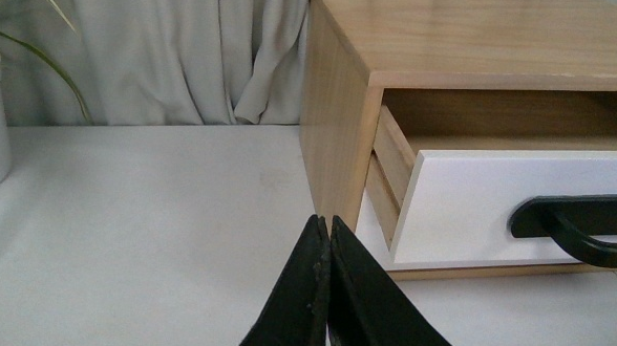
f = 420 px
how far is the hand from the drawer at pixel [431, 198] at the finger tips
Answer: The gap is 13.6 cm.
teleop check: sideways distance from claw to the handle?
Answer: 13.4 cm to the right or so.
